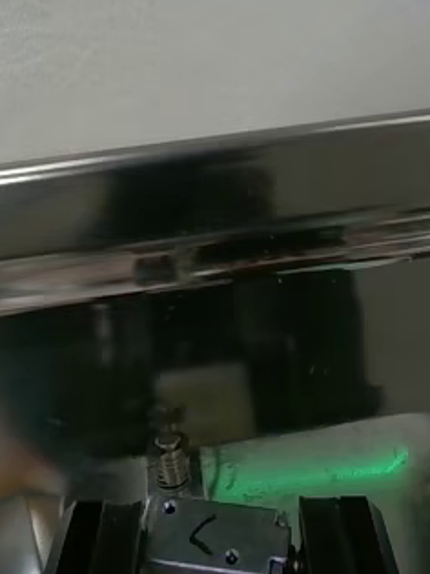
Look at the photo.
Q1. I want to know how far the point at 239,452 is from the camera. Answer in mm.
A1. 134 mm

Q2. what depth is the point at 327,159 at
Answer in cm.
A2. 8.6 cm

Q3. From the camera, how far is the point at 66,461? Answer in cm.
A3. 13.2 cm

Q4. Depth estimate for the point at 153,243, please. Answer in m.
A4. 0.089 m

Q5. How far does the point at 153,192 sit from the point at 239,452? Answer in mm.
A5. 64 mm

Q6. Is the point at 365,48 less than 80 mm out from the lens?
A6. no

